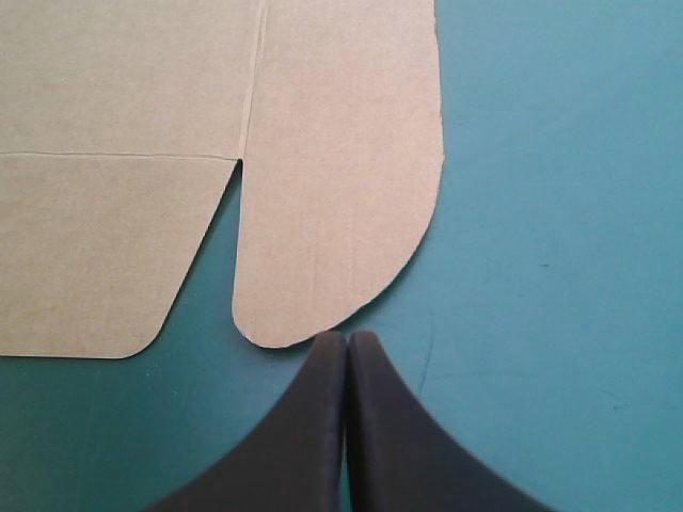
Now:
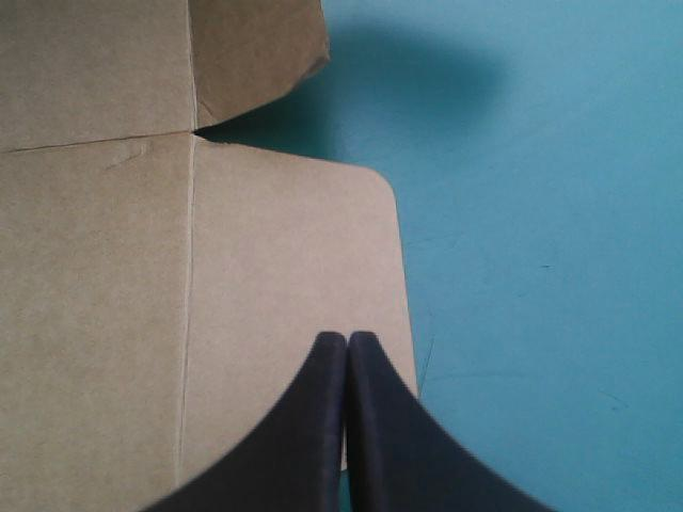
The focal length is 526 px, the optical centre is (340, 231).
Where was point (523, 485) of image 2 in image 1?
[524, 483]
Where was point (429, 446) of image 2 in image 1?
on the gripper
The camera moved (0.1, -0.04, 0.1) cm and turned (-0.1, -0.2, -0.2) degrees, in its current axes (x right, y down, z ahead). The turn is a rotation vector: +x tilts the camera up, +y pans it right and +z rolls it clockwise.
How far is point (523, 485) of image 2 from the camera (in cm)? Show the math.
Same point in image 1: (524, 483)
Lens distortion: small
Corrected for the turn = (524, 483) rotated by (0.1, 0.2, 0.2) degrees = (525, 483)
Shift in x = 525 - 523 = 2 px, too small to triangulate
Depth by eye ~ 20.2 cm
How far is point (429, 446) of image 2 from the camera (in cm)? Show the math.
Same point in image 1: it moves with the camera, so can't triangulate
Depth by eye ~ 7.5 cm
